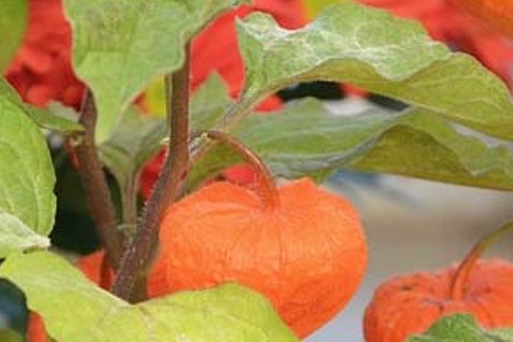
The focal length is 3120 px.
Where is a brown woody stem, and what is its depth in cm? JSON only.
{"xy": [163, 185], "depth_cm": 65.8}
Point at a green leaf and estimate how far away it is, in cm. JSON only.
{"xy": [383, 148], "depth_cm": 72.6}
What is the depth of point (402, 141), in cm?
72.2
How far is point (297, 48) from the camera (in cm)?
65.9
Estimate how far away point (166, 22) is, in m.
0.602
